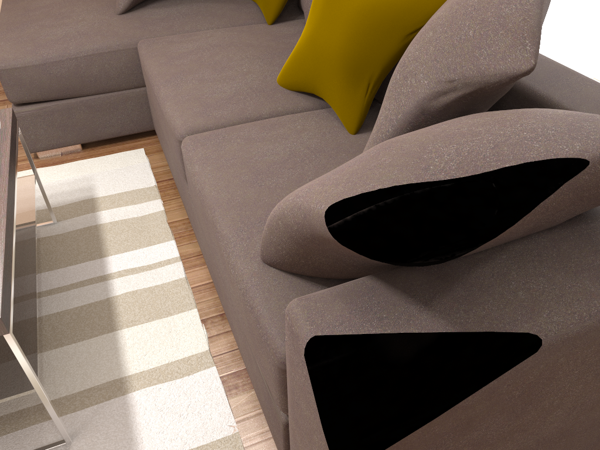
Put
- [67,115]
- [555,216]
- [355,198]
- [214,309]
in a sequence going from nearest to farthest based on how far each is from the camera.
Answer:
[555,216] < [355,198] < [214,309] < [67,115]

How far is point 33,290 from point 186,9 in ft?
5.86

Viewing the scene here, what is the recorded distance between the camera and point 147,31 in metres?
2.58

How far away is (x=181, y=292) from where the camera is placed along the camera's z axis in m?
1.97

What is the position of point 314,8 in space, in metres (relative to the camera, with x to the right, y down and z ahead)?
(0.05, -0.78, 1.86)

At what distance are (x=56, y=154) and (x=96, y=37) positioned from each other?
659mm

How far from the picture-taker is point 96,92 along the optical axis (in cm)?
261

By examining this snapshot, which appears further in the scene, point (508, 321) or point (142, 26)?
point (142, 26)

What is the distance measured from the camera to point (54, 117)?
2599 mm

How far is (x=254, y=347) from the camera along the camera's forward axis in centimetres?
131

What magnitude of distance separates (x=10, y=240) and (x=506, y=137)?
1.27m

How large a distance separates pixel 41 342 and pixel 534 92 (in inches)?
71.0

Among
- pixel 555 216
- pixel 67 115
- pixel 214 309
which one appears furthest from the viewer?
pixel 67 115

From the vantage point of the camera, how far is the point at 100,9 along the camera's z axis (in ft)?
9.07

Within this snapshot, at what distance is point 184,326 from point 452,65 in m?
1.24

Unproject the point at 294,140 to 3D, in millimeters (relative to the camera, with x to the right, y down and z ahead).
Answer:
(-19, -282, 1729)

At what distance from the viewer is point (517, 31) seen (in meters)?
1.09

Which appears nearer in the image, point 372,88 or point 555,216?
point 555,216

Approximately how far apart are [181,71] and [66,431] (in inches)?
56.2

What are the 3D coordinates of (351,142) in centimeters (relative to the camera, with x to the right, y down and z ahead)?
(17, -27, 171)

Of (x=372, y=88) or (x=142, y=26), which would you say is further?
(x=142, y=26)

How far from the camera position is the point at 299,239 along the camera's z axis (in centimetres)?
106

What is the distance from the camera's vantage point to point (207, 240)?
1663mm
